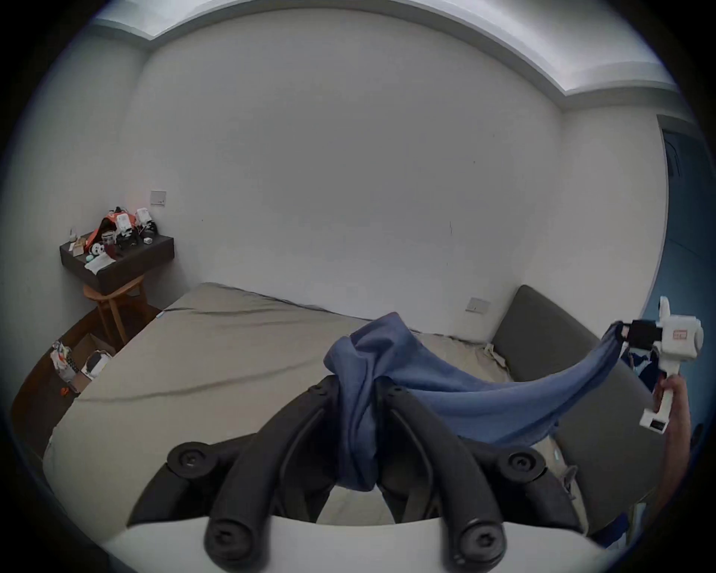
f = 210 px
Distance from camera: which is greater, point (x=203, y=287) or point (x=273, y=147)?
It would be point (x=203, y=287).

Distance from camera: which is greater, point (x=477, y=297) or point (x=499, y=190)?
It would be point (x=477, y=297).

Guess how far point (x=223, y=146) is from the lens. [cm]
Point (x=223, y=146) sits about 81 centimetres away.

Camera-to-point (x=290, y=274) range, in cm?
Roughly 112 centimetres.

